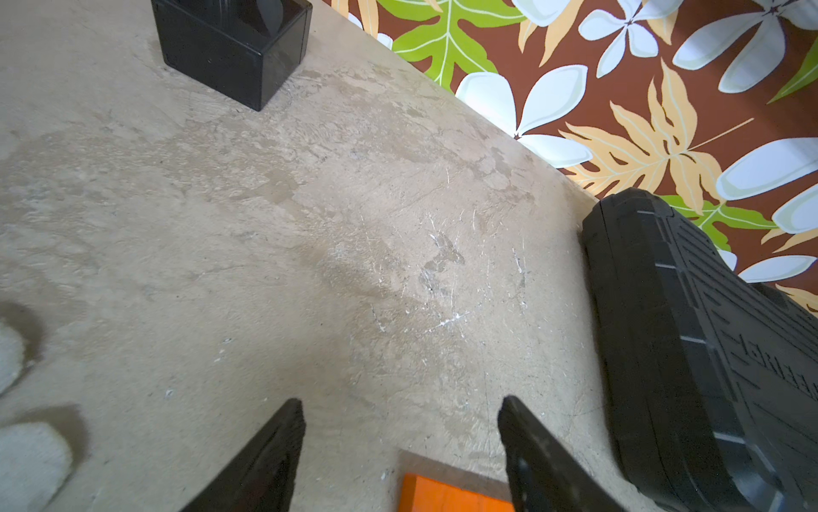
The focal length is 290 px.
the orange block @ 427,495 from fingertips, gripper axes (metres) = right by 0.01, then down by 0.08, then forward by 0.01
